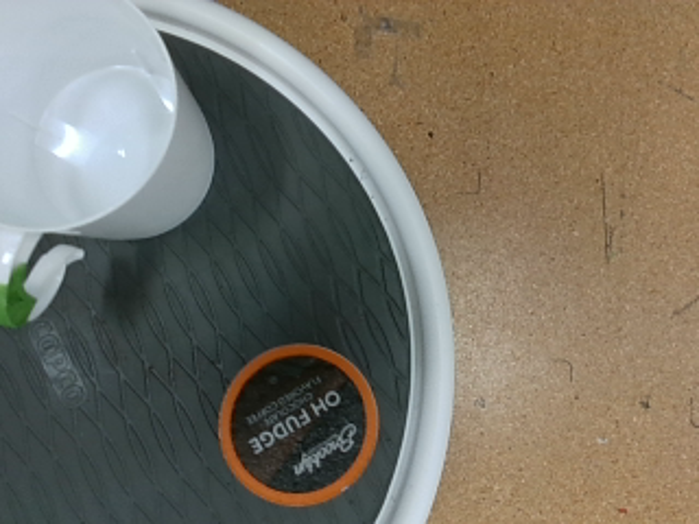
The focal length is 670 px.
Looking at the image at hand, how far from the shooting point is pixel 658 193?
455mm

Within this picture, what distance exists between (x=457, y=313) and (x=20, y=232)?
30.1 centimetres

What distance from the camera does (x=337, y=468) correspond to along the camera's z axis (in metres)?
0.213

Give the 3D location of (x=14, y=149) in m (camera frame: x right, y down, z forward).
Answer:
(-0.121, -0.039, 0.235)

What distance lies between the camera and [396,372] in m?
0.261

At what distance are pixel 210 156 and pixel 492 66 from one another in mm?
267

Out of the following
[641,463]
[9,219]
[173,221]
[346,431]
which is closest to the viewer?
[9,219]

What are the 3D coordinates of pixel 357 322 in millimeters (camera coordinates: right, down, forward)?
(-1, 24, 262)

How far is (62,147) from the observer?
0.823 ft

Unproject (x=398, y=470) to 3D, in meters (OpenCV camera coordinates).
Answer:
(0.014, 0.079, 0.253)

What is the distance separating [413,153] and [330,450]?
0.274 meters

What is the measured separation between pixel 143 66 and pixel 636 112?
34.4 centimetres

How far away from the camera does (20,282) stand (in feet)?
0.640

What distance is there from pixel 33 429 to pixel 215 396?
6.8 centimetres

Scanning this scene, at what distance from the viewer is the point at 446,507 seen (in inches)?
16.93

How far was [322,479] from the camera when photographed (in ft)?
0.699

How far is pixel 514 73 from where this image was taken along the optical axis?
1.501 ft

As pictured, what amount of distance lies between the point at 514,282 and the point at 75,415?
28.6 centimetres

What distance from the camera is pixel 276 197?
265 millimetres

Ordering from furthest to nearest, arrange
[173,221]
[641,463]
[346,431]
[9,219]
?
[641,463] > [173,221] > [346,431] > [9,219]

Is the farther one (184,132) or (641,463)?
(641,463)

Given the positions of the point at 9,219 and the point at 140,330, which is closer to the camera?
the point at 9,219

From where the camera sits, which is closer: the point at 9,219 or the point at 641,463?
the point at 9,219
